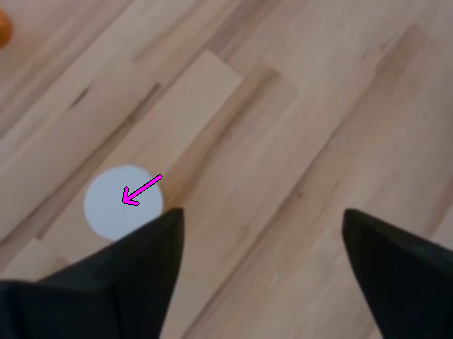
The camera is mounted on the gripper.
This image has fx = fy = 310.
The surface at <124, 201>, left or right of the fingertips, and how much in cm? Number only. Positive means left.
8.1
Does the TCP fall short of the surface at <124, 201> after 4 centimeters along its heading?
yep
